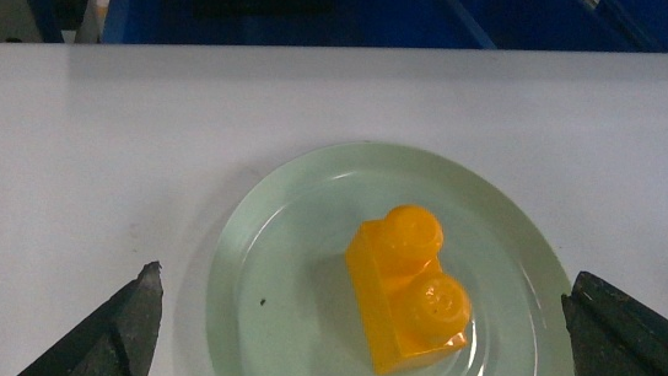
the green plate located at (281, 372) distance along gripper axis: 7 centimeters
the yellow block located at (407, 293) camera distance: 20 centimeters
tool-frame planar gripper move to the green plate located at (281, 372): left 3 centimeters, down 11 centimeters
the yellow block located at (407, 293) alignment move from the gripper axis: right 3 centimeters, down 7 centimeters
